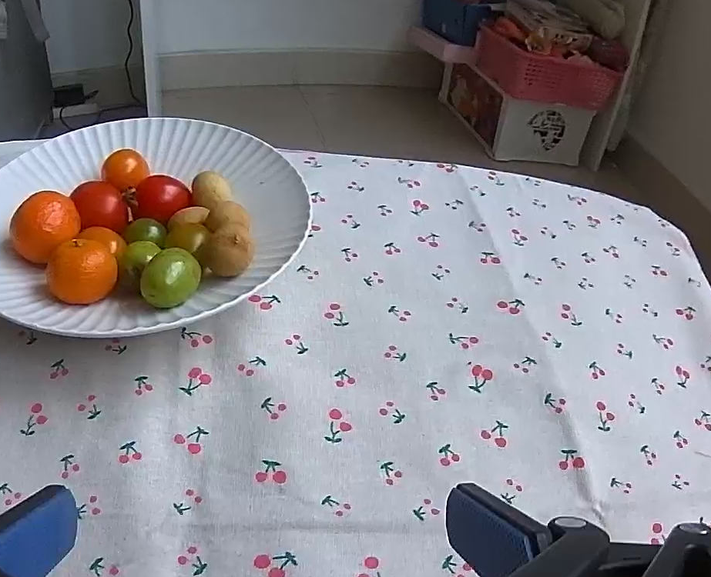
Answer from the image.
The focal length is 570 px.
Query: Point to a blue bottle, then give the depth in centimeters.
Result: I can't spot any blue bottle.
Query: Give a pixel on a white ribbed ceramic plate, and its distance along the optical axis in centimeters.
Result: column 19, row 295, 26.0 centimetres
